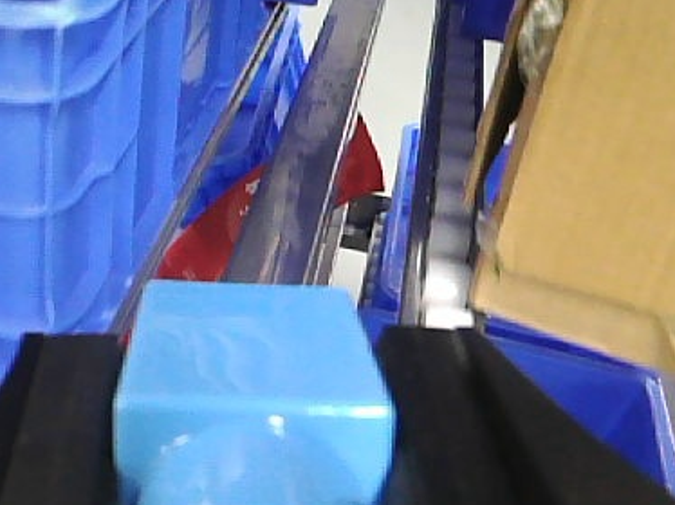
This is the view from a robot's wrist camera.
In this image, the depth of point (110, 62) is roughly 29.5 centimetres.
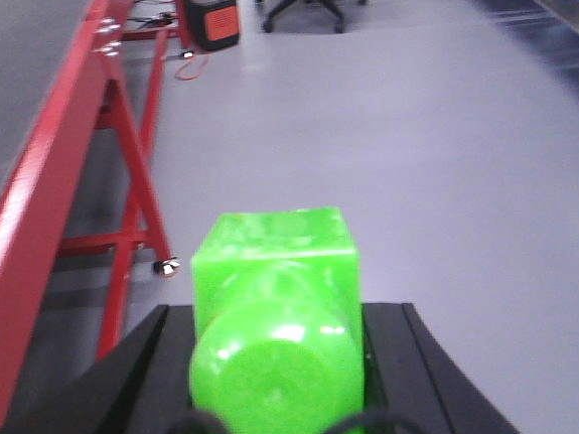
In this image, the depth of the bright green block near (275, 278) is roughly 9.5 centimetres.
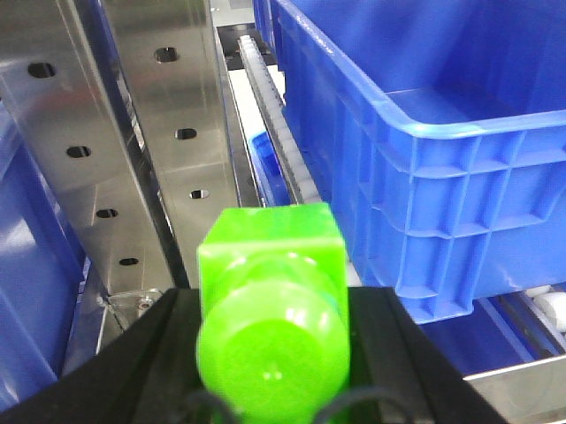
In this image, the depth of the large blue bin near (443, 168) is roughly 25.3 centimetres.
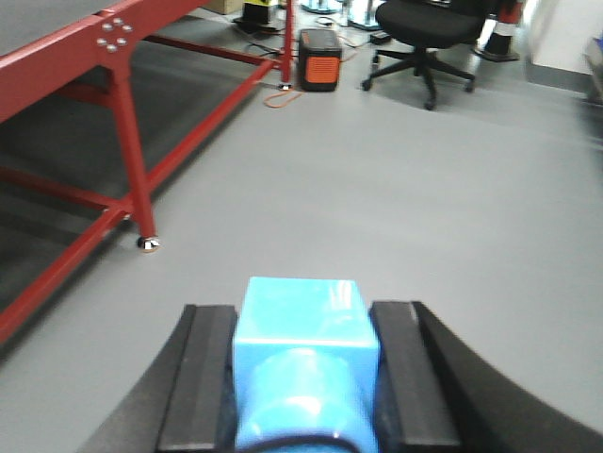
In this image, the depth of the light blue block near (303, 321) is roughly 10.1 centimetres.
